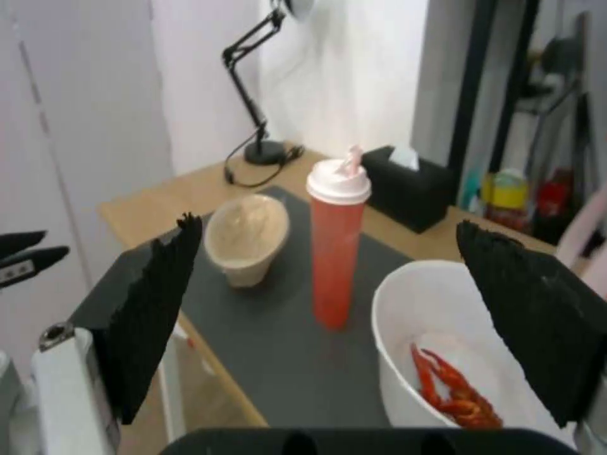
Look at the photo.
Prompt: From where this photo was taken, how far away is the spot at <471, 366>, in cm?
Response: 44.0

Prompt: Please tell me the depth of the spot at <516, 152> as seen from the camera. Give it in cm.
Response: 162.6

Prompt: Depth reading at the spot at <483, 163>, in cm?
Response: 126.4

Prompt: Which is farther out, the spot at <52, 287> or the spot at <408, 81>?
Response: spot at <52, 287>

